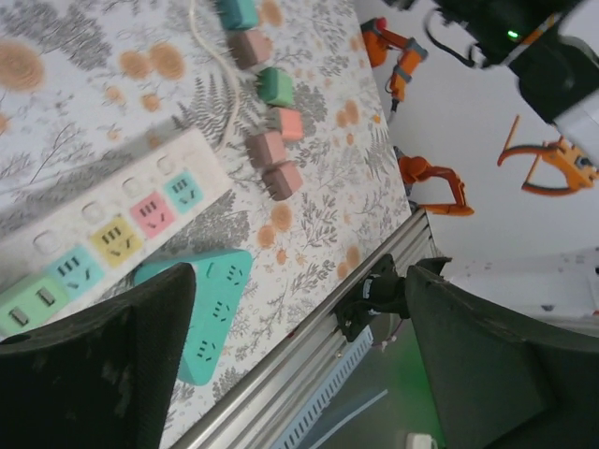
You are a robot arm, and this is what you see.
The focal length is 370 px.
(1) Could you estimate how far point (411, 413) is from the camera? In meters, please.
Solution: I'd say 0.739 m.
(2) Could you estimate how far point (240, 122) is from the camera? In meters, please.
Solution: I'd say 0.476 m.
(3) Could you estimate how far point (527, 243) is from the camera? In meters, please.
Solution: I'd say 0.766 m.
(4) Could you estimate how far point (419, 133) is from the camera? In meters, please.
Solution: I'd say 0.808 m.
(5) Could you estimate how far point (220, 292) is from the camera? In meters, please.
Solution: I'd say 0.388 m.
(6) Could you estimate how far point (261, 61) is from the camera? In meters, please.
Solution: I'd say 0.478 m.
